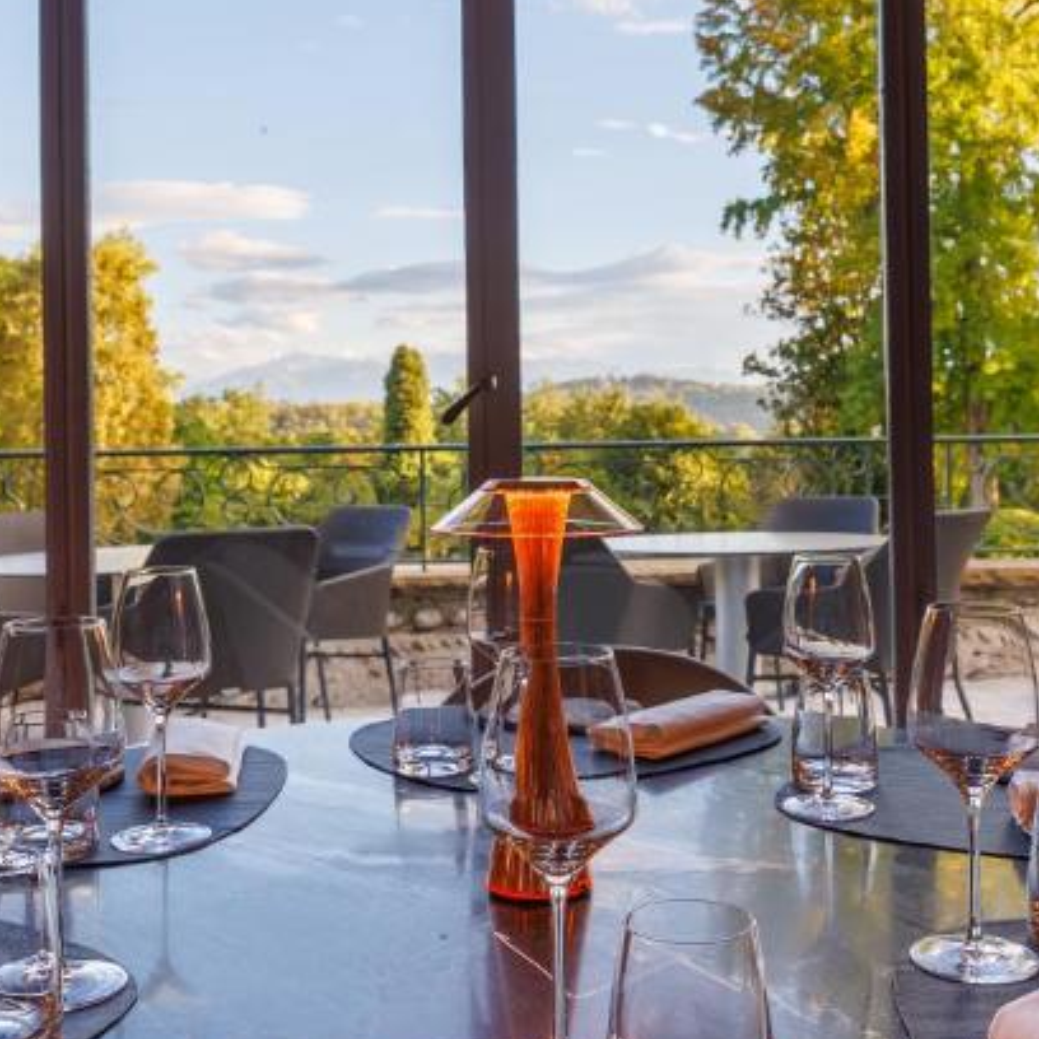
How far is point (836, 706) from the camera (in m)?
1.277
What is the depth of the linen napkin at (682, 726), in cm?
150.0
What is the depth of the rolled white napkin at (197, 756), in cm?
136.2
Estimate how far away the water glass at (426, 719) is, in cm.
150.2
